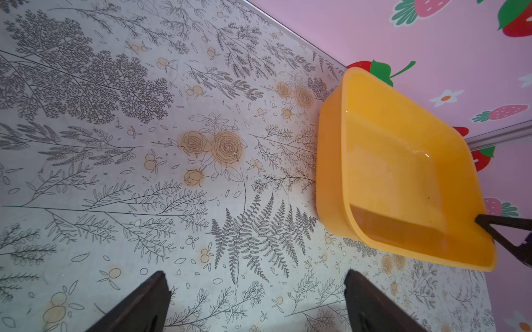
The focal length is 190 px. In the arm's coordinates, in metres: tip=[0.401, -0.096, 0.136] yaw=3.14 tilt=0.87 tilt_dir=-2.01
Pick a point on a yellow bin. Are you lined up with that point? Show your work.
Yellow bin: pixel (399, 198)
Going straight down, the gripper lands at: (210, 252)
Gap right in the image ≈ 0.354 m
Gap up in the image ≈ 0.074 m
Image right, in the arm's axes = (cos(yaw), sin(yaw)) = (cos(3.14), sin(3.14)) = (-1.000, 0.002)
Image up, in the arm's axes = (-sin(yaw), cos(yaw)) = (-0.002, -1.000)
Move = gap right · image right + gap up · image up = 0.354 · (-1.000, 0.002) + 0.074 · (-0.002, -1.000) = (-0.354, -0.073) m
New position = tip + move = (0.401, -0.096) + (-0.354, -0.073) = (0.047, -0.169) m
Length of the move = √((-0.354)² + (-0.073)²) = 0.361 m
Lined up (within 0.02 m)? 0.361 ≥ 0.02, so no
